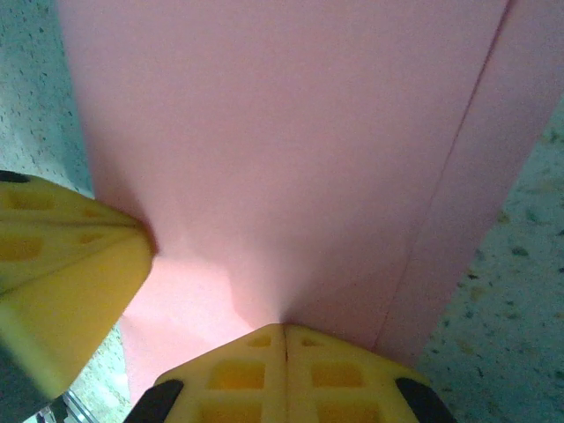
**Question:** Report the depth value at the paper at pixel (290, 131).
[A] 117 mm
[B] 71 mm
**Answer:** [B] 71 mm

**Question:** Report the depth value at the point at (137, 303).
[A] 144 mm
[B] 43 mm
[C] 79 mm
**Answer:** [A] 144 mm

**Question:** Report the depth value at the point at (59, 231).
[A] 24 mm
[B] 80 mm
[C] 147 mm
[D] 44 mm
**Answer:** [B] 80 mm

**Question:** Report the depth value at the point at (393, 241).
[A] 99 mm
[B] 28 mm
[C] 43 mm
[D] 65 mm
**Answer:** [D] 65 mm

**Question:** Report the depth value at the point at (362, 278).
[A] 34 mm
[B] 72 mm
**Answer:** [B] 72 mm

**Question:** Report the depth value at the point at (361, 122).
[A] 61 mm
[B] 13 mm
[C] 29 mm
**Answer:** [A] 61 mm

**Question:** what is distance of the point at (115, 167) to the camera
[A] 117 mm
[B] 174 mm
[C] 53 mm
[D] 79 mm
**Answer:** [A] 117 mm

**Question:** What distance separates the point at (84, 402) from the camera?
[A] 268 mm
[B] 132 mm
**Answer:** [A] 268 mm

